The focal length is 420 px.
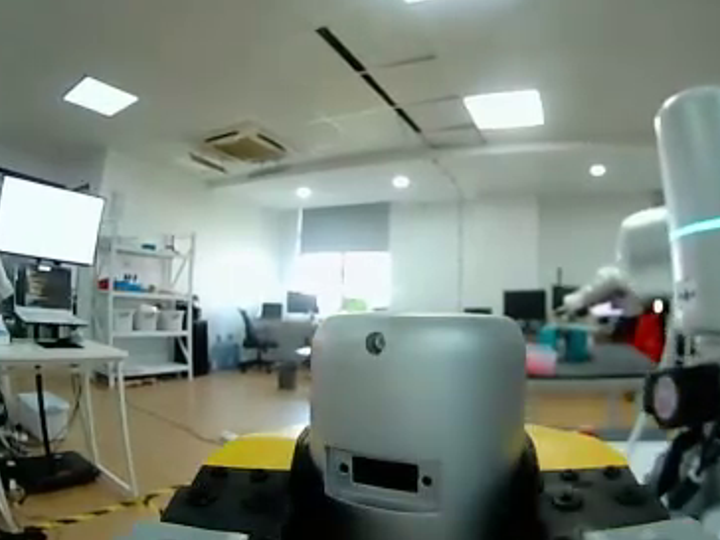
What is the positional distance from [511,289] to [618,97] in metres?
2.832

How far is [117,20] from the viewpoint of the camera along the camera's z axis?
1995 mm

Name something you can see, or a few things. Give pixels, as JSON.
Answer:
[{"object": "probe", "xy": [420, 511]}]

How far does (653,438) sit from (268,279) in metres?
6.062

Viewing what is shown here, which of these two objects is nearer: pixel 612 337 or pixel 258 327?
pixel 612 337

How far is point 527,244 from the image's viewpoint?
194.18 inches

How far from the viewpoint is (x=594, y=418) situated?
298.1cm

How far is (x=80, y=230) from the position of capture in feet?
5.959

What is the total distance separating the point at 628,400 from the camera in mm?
3081

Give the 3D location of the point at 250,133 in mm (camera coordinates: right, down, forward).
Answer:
(-1122, -1330, 3924)

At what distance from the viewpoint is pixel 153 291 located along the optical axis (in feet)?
14.264

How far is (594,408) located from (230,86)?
4.196 metres

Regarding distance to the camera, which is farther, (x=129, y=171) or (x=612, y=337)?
(x=129, y=171)

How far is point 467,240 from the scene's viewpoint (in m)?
5.244

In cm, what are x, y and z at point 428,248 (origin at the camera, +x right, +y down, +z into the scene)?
(89.1, -28.3, 543.8)

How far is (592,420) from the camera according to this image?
2945 mm

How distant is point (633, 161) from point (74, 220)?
15.822ft
